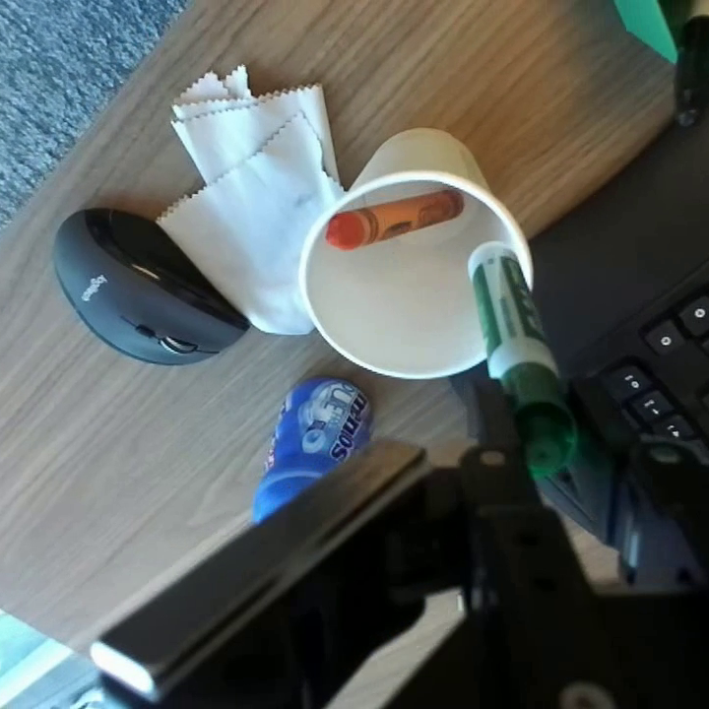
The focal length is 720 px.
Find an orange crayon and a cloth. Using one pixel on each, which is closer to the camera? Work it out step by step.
Orange crayon: at (365, 225), depth: about 26.8 cm
Cloth: at (256, 139), depth: about 34.3 cm
Comparison: 26.8 < 34.3
Answer: orange crayon
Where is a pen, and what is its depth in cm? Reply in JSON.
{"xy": [698, 85], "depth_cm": 22.4}
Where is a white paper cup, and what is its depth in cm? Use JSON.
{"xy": [388, 293], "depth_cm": 30.5}
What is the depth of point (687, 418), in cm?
38.0
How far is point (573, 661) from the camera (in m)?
0.07
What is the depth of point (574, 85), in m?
0.33
